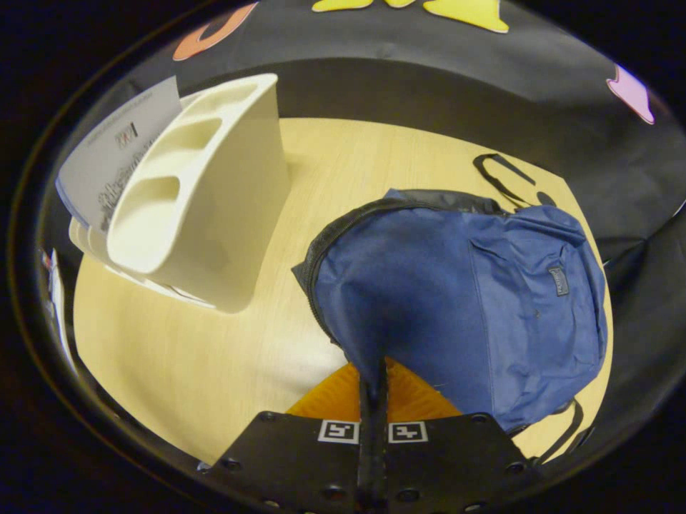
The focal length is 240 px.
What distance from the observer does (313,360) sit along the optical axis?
0.227 metres

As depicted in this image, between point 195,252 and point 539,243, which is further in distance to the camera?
point 539,243

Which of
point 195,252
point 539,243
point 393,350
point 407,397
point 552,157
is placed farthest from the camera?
point 552,157

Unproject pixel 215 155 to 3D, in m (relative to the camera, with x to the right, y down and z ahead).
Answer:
(-0.097, -0.083, 0.136)

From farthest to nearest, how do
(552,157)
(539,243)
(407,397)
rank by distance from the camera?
(552,157) → (539,243) → (407,397)

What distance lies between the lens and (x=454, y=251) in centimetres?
22.7

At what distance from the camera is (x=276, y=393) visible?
0.688ft

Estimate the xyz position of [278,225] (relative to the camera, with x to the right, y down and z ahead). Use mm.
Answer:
(-90, -49, 307)

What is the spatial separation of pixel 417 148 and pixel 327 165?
0.583ft

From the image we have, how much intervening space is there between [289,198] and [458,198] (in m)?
0.238

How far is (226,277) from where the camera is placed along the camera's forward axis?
196 millimetres

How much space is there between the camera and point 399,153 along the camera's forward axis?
0.372m

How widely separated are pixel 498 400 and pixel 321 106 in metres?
0.620

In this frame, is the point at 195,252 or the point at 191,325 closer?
the point at 195,252

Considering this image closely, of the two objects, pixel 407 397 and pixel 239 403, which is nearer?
pixel 407 397

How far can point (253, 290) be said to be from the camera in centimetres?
26.4

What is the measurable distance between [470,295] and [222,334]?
29.0cm

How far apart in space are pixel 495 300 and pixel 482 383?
0.334 ft

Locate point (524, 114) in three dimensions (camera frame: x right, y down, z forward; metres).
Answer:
(0.338, -0.332, 0.262)

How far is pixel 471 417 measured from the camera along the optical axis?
5.7 cm

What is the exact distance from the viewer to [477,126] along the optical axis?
0.345 m

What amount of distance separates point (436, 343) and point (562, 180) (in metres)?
0.606

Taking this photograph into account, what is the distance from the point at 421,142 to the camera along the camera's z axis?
391 mm
